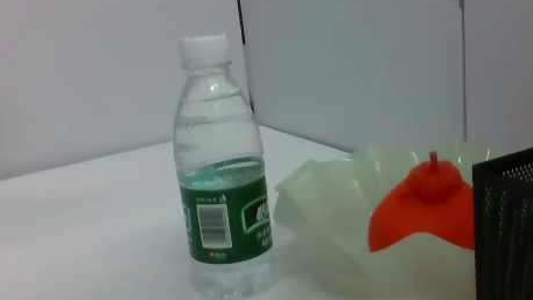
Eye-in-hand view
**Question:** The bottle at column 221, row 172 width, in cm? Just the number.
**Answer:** 5.8

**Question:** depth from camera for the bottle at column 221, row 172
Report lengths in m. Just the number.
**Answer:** 0.461

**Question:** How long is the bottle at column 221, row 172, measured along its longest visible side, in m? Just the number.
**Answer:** 0.178

